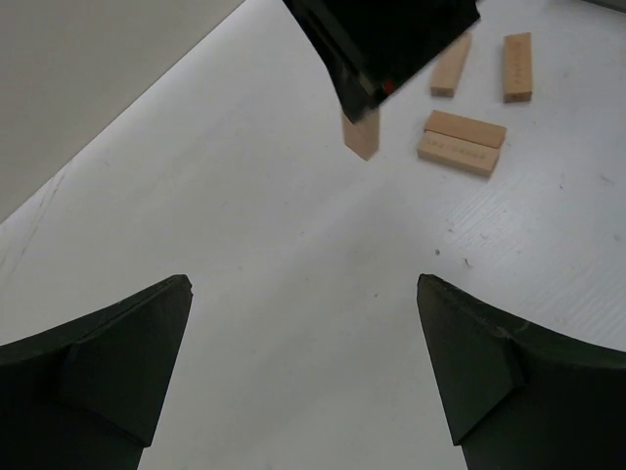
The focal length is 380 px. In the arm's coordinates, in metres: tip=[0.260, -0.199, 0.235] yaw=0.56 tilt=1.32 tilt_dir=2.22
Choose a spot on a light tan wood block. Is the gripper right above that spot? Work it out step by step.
Light tan wood block: at (464, 156)
Going straight down, the gripper lands at: (390, 354)
Offset right in the image ≈ 0.090 m
Offset up in the image ≈ 0.179 m
Image right, in the arm's axes = (cos(yaw), sin(yaw)) = (cos(0.56), sin(0.56)) = (0.847, 0.531)
Image up, in the arm's axes = (-sin(yaw), cos(yaw)) = (-0.531, 0.847)
Move = offset right · image right + offset up · image up = 0.090 · (0.847, 0.531) + 0.179 · (-0.531, 0.847) = (-0.019, 0.199) m
Target = tip + move = (0.260, -0.199) + (-0.019, 0.199) = (0.241, 0.000) m
Distance to move = √((-0.019)² + 0.199²) = 0.200 m
Lined up (within 0.02 m)? 0.200 ≥ 0.02, so no
